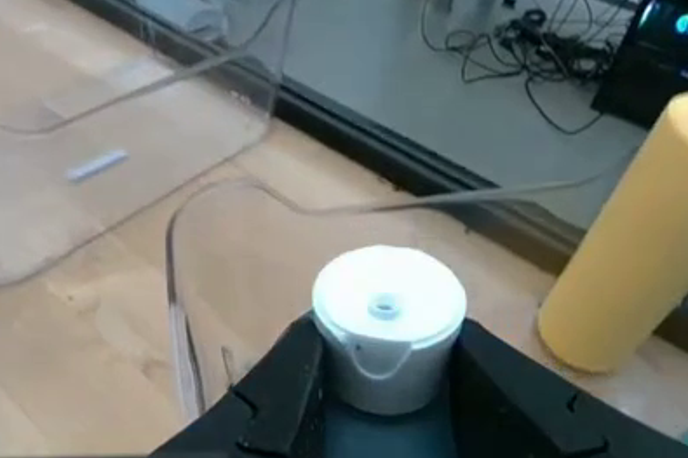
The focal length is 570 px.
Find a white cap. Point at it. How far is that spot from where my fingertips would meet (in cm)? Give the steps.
Where the fingertips would meet: pixel (383, 342), depth: about 10.9 cm
White cap: pixel (389, 293), depth: about 10.0 cm
Forward = object depth - fingertip depth = 10.0 - 10.9 = -0.9 cm
Right of the fingertips: about 0.0 cm
Down from the fingertips: about -1.0 cm
Straight-line distance = sqrt(forward^2 + right^2 + down^2) = sqrt((-0.9)^2 + 0.0^2 + (-1.0)^2) = 1.3 cm
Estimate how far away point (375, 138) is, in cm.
39.4
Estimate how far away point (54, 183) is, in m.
0.285
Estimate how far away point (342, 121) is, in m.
0.405
